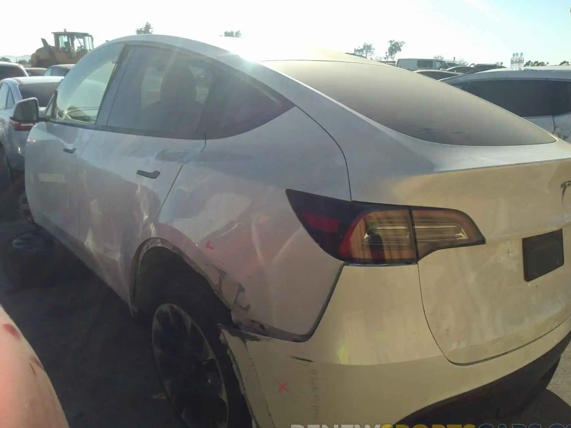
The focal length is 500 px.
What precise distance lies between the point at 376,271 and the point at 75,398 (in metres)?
1.99

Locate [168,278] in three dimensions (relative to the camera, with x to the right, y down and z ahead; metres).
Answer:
(-0.52, 0.29, 2.24)

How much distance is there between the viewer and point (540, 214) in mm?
1811

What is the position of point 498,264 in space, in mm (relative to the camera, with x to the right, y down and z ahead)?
(726, 174, 1694)

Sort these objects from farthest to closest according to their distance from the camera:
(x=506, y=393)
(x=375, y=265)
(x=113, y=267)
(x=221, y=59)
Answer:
(x=113, y=267) > (x=221, y=59) > (x=506, y=393) > (x=375, y=265)

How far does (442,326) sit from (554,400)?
62.9 inches

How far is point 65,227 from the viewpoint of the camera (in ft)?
11.3

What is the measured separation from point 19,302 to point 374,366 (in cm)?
320

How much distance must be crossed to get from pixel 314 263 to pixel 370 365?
1.17 ft

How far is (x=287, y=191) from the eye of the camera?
166 centimetres

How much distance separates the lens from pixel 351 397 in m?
1.56

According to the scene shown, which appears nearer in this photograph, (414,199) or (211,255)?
(414,199)

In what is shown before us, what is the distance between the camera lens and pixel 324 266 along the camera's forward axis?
1.55m

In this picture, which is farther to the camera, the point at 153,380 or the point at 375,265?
the point at 153,380

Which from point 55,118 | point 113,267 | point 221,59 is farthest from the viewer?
point 55,118

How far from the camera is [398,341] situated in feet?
5.06

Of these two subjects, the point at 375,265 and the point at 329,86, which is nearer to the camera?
the point at 375,265

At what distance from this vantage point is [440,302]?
159cm

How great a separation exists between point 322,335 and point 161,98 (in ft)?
5.42

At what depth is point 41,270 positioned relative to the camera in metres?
3.93

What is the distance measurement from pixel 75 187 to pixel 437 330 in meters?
2.45

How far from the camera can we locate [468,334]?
1638 millimetres

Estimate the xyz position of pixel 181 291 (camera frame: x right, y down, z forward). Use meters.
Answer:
(-0.43, 0.32, 2.09)
